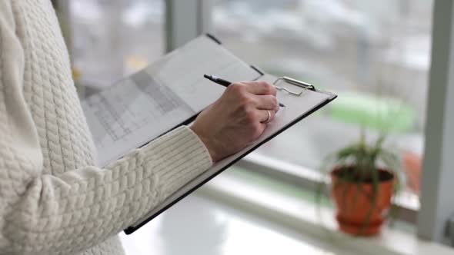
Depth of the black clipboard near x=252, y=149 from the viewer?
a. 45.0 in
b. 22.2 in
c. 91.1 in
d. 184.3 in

a

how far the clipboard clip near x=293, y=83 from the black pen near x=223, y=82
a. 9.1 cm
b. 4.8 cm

a

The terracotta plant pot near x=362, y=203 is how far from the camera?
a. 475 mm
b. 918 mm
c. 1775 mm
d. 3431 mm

c

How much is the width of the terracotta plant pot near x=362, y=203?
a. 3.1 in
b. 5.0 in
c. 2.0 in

b

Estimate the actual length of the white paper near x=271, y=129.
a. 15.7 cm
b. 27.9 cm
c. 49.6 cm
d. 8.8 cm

b

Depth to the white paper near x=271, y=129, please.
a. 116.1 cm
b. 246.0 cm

a

